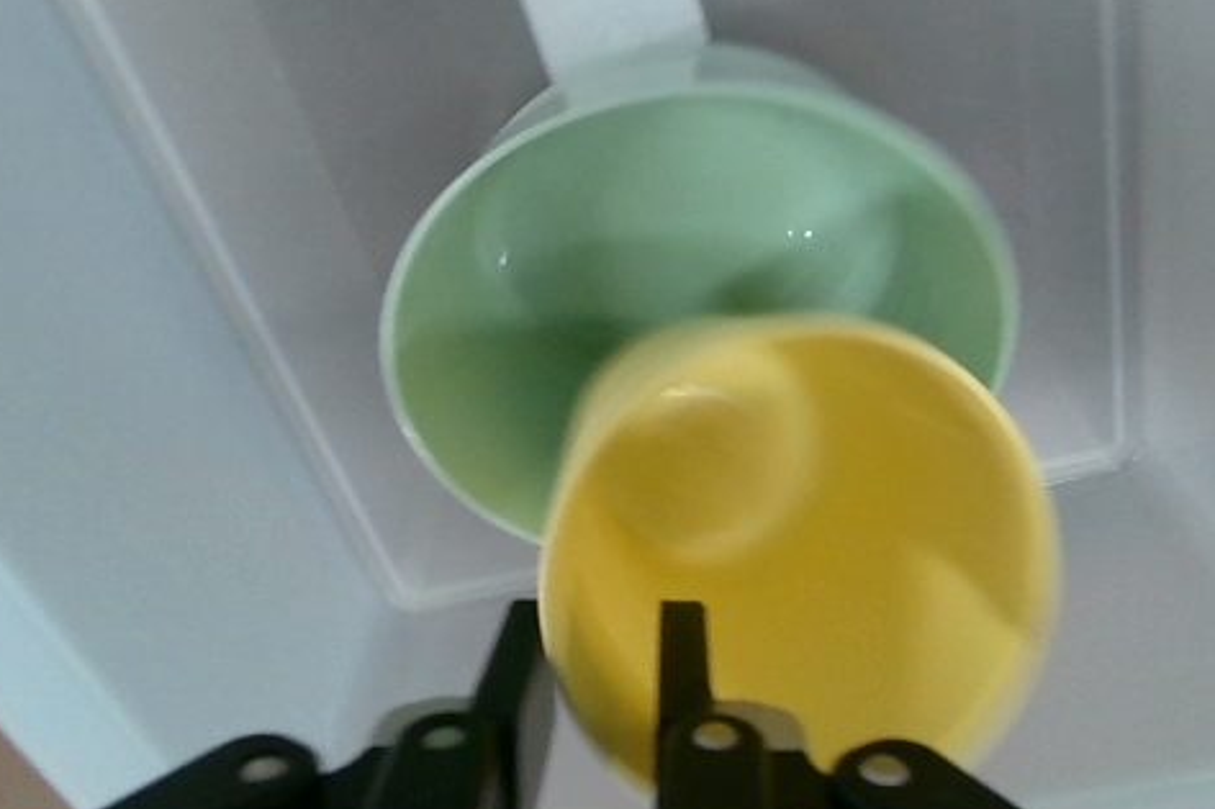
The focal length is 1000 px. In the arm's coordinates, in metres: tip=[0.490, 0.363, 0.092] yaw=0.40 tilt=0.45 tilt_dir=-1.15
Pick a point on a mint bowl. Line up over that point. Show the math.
Mint bowl: pixel (610, 288)
Going straight down, the gripper lands at: (609, 569)
Error right in the picture ≈ -0.002 m
Error up in the picture ≈ 0.017 m
Picture right, in the arm's axes = (cos(yaw), sin(yaw)) = (cos(0.40), sin(0.40)) = (0.921, 0.389)
Picture up, in the arm's axes = (-sin(yaw), cos(yaw)) = (-0.389, 0.921)
Move = error right × picture right + error up × picture up = -0.002 × (0.921, 0.389) + 0.017 × (-0.389, 0.921) = (-0.008, 0.015) m
Target = tip + move = (0.490, 0.363) + (-0.008, 0.015) = (0.482, 0.378) m
Distance to move = √((-0.008)² + 0.015²) = 0.017 m
Lined up to begin with (within 0.02 m)? 0.017 < 0.02, so yes
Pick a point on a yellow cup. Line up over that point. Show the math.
Yellow cup: pixel (802, 540)
Going straight down, the gripper lands at: (609, 569)
Error right in the picture ≈ 0.037 m
Error up in the picture ≈ -0.003 m
Picture right, in the arm's axes = (cos(yaw), sin(yaw)) = (cos(0.40), sin(0.40)) = (0.921, 0.389)
Picture up, in the arm's axes = (-sin(yaw), cos(yaw)) = (-0.389, 0.921)
Move = error right × picture right + error up × picture up = 0.037 × (0.921, 0.389) + (-0.003) × (-0.389, 0.921) = (0.035, 0.012) m
Target = tip + move = (0.490, 0.363) + (0.035, 0.012) = (0.525, 0.375) m
Distance to move = √(0.035² + 0.012²) = 0.037 m
Lined up to begin with (within 0.02 m)? 0.037 ≥ 0.02, so no
